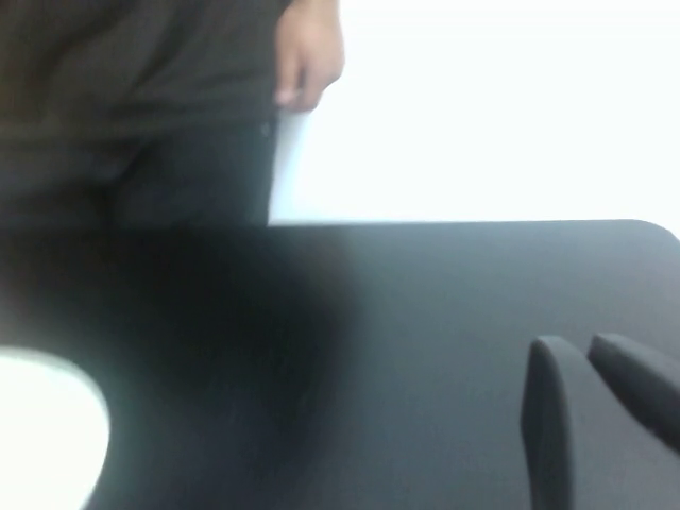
Relative to the camera, the spot at pixel x=15, y=329 sits at a depth of 40.3 cm.
